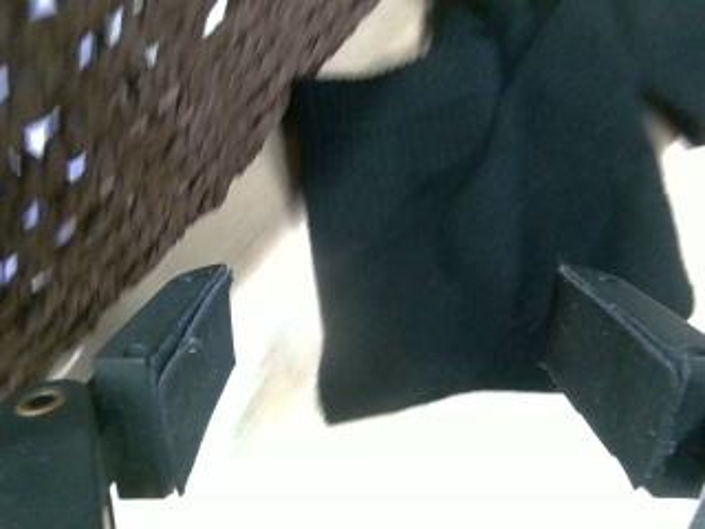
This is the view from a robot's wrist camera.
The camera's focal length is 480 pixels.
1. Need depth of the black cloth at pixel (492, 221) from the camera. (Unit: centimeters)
Depth: 14.6 centimeters.
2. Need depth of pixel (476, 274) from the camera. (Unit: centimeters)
Depth: 14.6 centimeters.
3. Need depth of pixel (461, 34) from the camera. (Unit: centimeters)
Depth: 15.8 centimeters.
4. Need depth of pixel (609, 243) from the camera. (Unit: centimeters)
Depth: 14.6 centimeters.
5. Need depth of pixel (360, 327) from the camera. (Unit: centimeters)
Depth: 14.5 centimeters.
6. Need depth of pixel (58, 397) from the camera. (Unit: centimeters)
Depth: 6.4 centimeters.
